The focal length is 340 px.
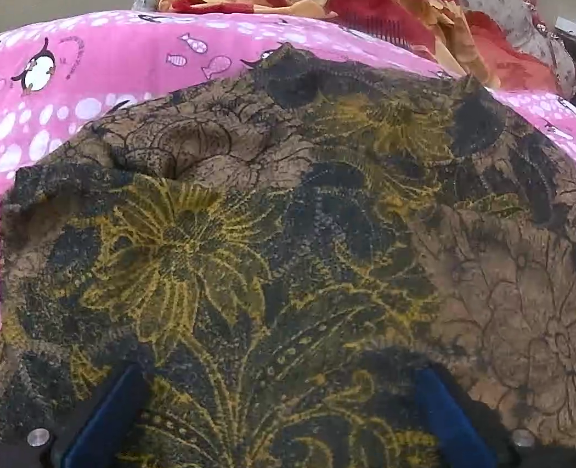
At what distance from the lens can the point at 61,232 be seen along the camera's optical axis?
0.118 m

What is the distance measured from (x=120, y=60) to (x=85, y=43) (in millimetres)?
43

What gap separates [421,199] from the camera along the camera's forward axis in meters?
0.154

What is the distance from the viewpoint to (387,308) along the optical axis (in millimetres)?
117

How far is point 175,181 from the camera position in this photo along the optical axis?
144 millimetres

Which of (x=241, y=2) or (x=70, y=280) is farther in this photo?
(x=241, y=2)

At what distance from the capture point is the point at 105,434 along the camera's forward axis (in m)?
0.067

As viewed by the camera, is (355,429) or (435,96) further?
(435,96)

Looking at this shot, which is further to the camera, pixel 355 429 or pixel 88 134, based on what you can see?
pixel 88 134

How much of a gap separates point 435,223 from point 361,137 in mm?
59

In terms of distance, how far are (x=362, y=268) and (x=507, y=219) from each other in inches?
3.78

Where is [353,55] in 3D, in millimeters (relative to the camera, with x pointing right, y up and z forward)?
(48, 132, 219)

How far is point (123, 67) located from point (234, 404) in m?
0.205

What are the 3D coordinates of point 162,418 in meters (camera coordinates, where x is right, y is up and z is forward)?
(-0.039, -0.056, 0.087)

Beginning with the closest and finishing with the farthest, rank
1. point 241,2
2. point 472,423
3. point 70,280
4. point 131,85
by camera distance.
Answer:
point 472,423 < point 70,280 < point 131,85 < point 241,2

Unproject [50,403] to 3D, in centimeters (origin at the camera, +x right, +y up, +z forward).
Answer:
(-7.6, -5.2, 7.7)

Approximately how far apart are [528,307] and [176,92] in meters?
0.216

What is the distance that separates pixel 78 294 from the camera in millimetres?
107

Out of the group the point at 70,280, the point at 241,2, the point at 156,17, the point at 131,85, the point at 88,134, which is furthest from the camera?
the point at 241,2

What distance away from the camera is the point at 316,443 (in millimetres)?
85

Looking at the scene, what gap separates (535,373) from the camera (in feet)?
0.342

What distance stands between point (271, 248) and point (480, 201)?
0.116 metres

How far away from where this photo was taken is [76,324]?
10.0 centimetres
